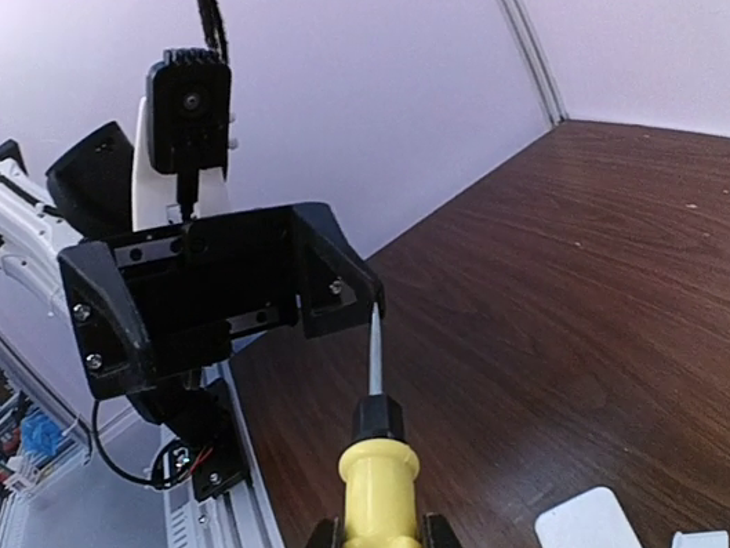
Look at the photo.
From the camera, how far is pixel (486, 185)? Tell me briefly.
Around 27.8 inches.
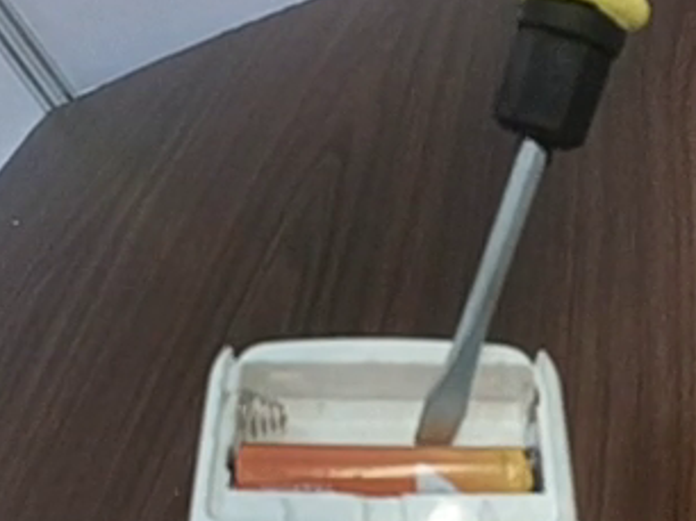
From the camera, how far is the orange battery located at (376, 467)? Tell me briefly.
Around 4.1 inches.
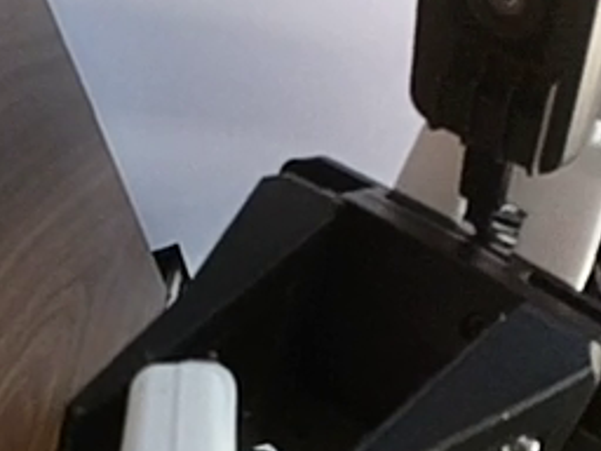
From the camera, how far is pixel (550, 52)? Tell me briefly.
Around 5.3 inches.
